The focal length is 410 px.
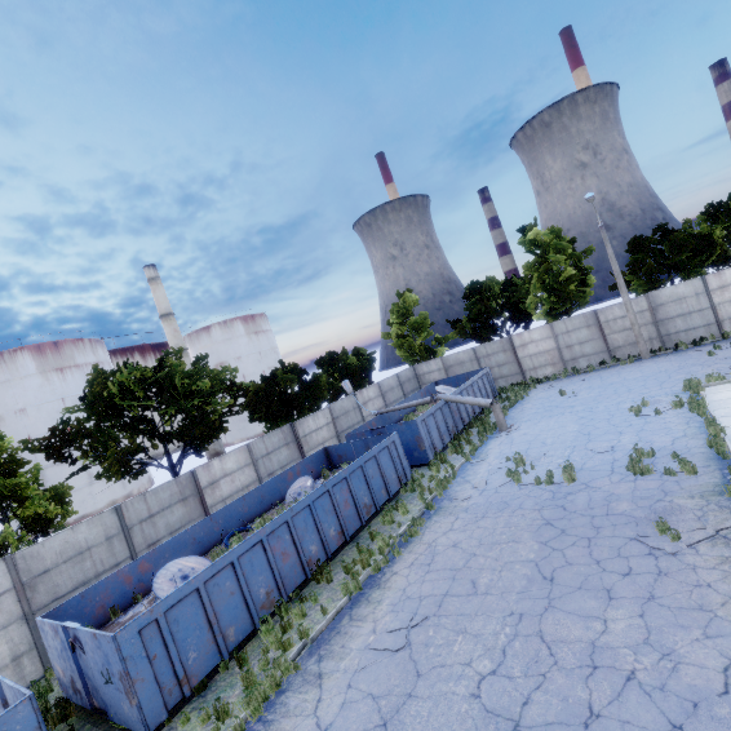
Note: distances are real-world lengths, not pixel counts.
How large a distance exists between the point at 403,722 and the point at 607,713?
3.11m

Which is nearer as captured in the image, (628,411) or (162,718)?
(162,718)

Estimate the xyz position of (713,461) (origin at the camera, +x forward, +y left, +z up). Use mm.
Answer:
(11041, -9479, -2624)

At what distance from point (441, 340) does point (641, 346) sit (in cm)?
1517

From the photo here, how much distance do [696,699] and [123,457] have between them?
21.5 m

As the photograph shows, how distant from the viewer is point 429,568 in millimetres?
10949

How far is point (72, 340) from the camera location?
140 ft

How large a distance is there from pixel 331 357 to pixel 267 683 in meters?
25.5

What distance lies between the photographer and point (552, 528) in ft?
35.1

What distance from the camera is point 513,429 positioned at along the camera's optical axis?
20.1 m

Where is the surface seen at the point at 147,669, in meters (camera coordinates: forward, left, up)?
(8.66, 4.41, -6.17)

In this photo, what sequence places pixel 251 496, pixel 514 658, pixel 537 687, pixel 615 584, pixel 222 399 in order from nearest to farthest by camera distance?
pixel 537 687 < pixel 514 658 < pixel 615 584 < pixel 251 496 < pixel 222 399

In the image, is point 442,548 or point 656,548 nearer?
point 656,548

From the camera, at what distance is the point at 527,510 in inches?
475

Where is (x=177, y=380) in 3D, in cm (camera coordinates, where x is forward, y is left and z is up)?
(1999, 894, -71)

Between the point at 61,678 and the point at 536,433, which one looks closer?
the point at 61,678

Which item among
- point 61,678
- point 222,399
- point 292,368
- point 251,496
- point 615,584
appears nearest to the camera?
point 615,584

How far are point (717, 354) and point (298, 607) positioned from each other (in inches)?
891

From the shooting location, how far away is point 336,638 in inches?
376

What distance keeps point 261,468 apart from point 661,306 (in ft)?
82.6

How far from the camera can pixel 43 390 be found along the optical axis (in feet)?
131

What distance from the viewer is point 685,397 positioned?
16.2 metres

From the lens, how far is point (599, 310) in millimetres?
26407
